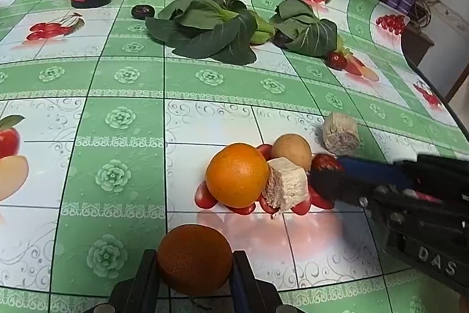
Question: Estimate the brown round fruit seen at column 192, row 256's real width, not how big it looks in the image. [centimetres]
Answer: 3.0 cm wide.

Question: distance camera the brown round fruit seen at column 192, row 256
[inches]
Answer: Approximately 4.1 in.

